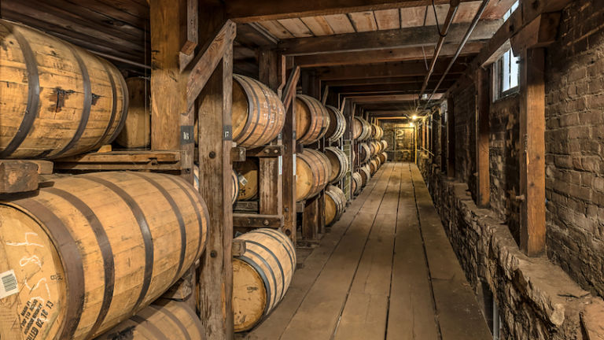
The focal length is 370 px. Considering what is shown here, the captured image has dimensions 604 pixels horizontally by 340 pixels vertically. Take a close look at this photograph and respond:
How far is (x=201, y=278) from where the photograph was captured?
294cm

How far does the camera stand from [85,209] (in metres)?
1.42

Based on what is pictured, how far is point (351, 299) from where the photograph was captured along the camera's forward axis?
3.94m

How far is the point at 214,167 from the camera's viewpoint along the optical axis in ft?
9.44

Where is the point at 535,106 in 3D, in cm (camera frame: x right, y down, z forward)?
(185, -50, 295)

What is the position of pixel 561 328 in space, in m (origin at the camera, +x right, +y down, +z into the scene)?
(1.41, 0.86, 2.02)

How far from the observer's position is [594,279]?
2.17m

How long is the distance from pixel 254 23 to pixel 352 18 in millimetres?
1049

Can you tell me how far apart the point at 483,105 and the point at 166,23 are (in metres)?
4.21

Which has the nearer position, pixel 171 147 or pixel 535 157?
pixel 171 147

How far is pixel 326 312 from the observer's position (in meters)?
3.63

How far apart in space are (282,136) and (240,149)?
1.90m

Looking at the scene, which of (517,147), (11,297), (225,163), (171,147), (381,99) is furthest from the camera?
(381,99)

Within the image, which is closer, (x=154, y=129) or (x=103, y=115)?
(x=103, y=115)

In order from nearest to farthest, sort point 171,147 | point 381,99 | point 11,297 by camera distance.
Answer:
point 11,297 → point 171,147 → point 381,99

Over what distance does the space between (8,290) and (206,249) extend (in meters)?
1.71

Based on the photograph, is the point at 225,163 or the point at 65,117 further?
the point at 225,163

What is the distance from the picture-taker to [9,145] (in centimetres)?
149

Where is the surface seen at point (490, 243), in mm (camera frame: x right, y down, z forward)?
(1900, 742, 3752)

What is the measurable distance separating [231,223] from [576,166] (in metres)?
2.48

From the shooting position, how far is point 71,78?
1637mm

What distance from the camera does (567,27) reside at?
256 centimetres

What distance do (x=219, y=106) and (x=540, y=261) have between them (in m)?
2.72
